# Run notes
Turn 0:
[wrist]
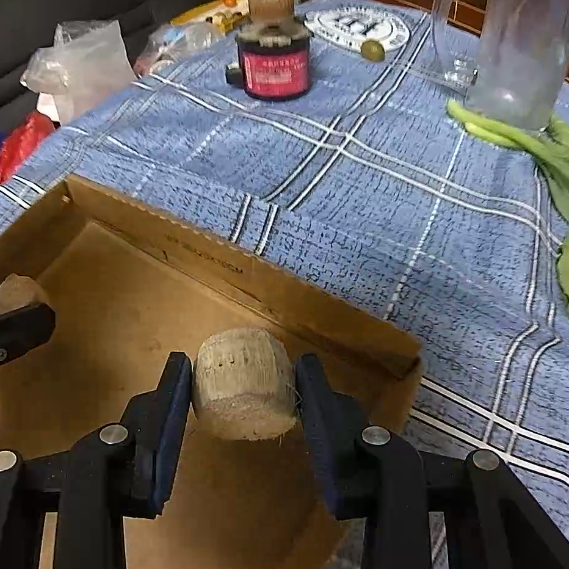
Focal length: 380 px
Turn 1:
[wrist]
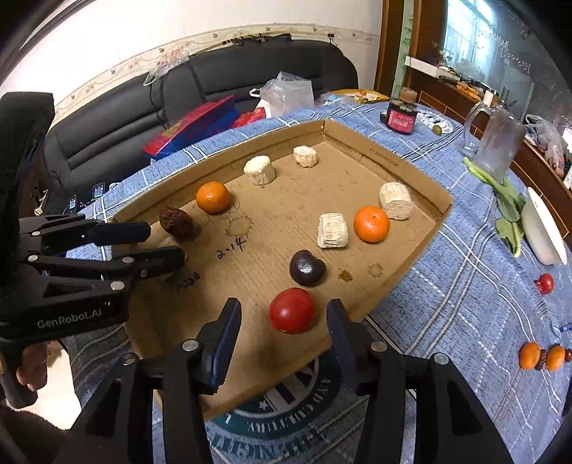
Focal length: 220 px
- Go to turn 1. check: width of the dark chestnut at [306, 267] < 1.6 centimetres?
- Nope
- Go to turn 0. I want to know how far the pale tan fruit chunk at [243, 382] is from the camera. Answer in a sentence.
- The distance between the lens and the pale tan fruit chunk at [243, 382] is 10.5 centimetres.
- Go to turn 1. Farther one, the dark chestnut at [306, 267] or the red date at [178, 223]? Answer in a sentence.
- Comparing the red date at [178, 223] and the dark chestnut at [306, 267], the more distant object is the red date.
